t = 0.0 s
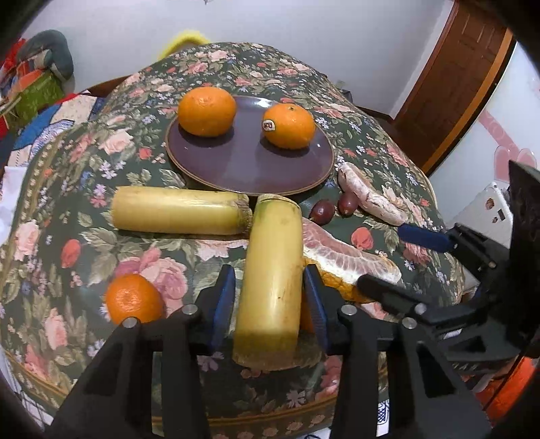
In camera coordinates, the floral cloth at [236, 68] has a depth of 16.5 inches.
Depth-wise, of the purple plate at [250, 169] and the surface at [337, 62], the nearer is the purple plate at [250, 169].
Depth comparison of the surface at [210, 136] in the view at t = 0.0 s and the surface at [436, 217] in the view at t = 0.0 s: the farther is the surface at [436, 217] in the view at t = 0.0 s.
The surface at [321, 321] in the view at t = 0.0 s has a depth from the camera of 2.9 inches.
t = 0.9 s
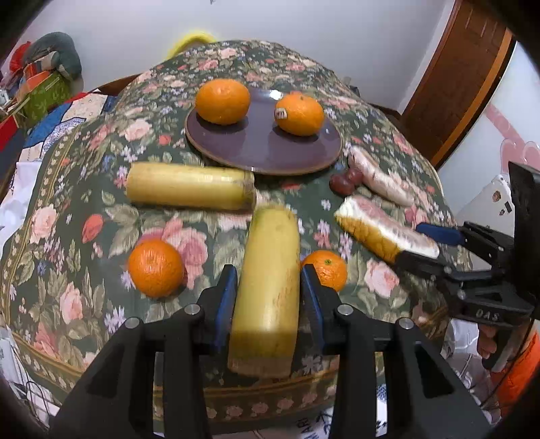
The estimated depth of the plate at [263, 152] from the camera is 8.6 inches.
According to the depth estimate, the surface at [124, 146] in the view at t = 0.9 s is 7.3 inches from the camera.
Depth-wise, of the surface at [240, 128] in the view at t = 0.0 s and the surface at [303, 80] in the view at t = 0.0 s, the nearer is the surface at [240, 128] in the view at t = 0.0 s.
